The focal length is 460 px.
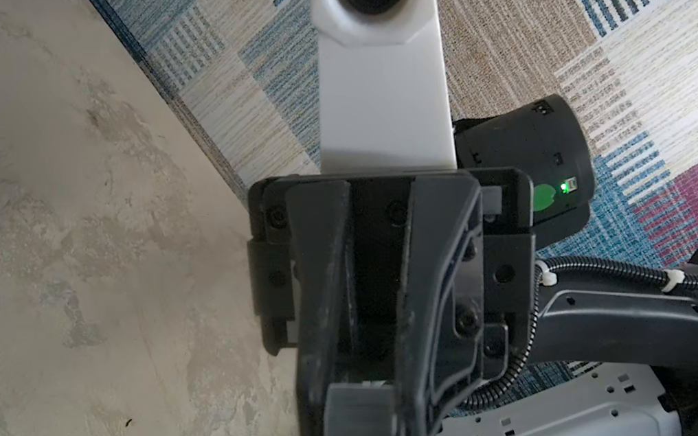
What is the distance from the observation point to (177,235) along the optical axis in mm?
527

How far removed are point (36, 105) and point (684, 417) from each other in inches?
24.39

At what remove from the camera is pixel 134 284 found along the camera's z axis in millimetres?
444

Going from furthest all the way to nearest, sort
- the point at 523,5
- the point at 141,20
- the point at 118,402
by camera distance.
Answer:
the point at 141,20, the point at 523,5, the point at 118,402

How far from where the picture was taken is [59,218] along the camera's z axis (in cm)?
41.8

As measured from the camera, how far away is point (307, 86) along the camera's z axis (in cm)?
66.8

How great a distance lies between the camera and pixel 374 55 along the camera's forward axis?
0.472 feet

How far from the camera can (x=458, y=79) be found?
61.5cm

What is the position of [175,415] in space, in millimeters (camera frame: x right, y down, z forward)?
(-146, 157, 402)

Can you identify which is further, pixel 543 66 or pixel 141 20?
pixel 141 20

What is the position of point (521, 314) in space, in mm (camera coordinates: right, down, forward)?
(64, 34, 166)

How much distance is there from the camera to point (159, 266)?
18.98 inches

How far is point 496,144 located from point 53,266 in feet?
1.172

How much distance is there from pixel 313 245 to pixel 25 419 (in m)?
0.303

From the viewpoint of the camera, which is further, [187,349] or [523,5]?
[523,5]

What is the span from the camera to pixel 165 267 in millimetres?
487

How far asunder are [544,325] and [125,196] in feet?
1.377

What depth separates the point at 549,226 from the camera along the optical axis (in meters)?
0.240

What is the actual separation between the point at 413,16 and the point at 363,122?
0.108ft

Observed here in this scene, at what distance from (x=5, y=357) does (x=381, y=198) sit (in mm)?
311

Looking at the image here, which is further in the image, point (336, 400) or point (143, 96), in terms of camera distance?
point (143, 96)

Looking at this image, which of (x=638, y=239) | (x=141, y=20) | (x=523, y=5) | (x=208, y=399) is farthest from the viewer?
(x=141, y=20)

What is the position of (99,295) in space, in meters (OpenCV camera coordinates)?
(-0.209, 0.062, 0.408)
